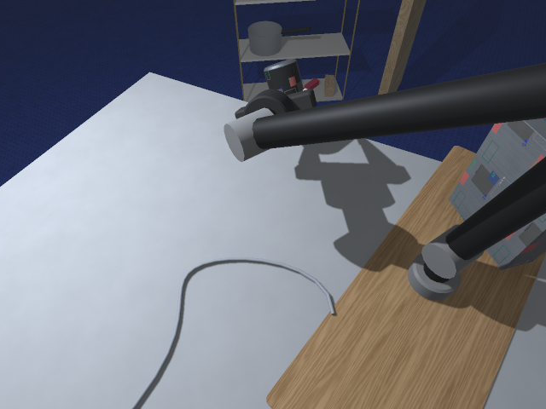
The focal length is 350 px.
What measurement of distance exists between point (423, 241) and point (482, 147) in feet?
0.59

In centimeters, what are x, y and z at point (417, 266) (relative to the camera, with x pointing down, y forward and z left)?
(9.8, 54.6, -22.8)

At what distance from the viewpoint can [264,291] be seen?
0.56m

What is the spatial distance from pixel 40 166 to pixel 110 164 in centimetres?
15.2

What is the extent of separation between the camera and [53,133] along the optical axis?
216.7 centimetres

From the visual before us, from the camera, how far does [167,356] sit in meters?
0.50

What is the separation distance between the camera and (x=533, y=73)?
0.26 metres

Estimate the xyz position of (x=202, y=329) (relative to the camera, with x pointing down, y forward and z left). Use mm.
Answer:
(191, 528, 108)

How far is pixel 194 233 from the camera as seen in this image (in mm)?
636

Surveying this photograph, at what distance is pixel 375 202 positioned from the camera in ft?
2.21

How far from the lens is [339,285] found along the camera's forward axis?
1.866ft

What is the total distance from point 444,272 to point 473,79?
0.936 ft

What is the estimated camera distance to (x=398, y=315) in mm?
534

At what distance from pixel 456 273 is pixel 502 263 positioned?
0.17 metres

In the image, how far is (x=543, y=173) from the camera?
32.1cm

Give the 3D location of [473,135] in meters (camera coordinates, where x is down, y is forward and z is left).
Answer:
(-0.419, 2.093, -1.213)
